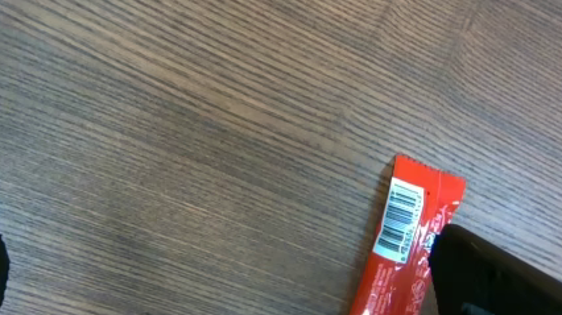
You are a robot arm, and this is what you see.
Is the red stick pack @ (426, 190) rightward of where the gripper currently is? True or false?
true
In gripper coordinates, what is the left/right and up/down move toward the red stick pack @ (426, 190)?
Right 8.8 cm; down 4.3 cm.
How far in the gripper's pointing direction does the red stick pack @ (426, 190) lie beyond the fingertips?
7.6 cm.
